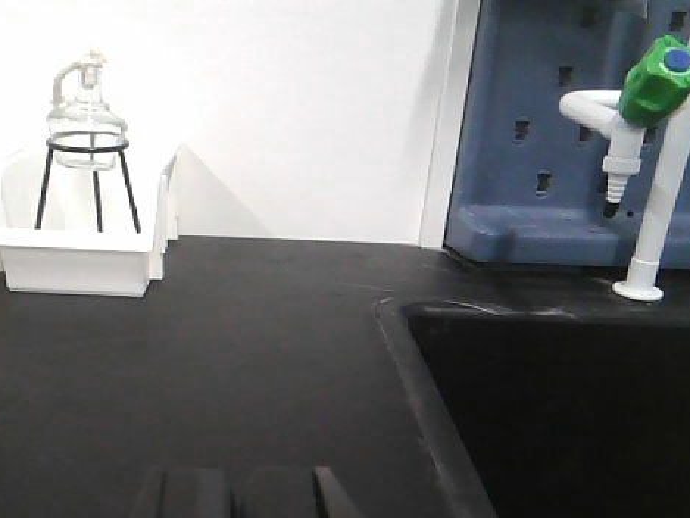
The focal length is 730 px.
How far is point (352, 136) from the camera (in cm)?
82.6
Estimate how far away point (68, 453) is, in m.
0.442
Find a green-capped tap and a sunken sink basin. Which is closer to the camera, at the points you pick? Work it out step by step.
Green-capped tap: pixel (658, 84), depth ≈ 47.2 cm
Sunken sink basin: pixel (567, 426), depth ≈ 71.3 cm
Depths: 47.2 < 71.3
Answer: green-capped tap
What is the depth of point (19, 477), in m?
0.418
